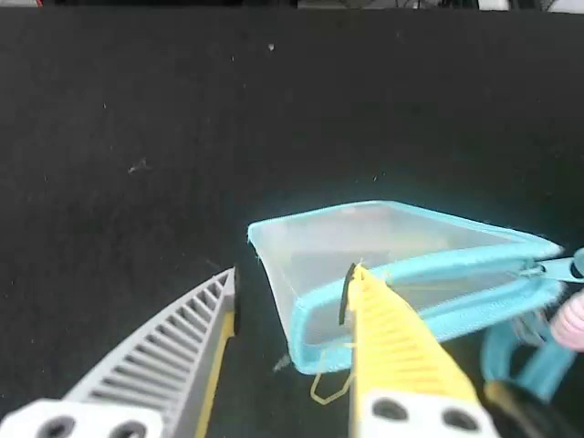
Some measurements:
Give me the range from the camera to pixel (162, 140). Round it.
Around 42 cm.
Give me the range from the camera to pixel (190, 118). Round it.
Around 43 cm.
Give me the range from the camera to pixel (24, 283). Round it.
Around 37 cm.
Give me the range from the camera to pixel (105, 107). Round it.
Around 44 cm.
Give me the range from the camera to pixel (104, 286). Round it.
Around 36 cm.
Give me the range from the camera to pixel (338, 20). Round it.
Around 47 cm.
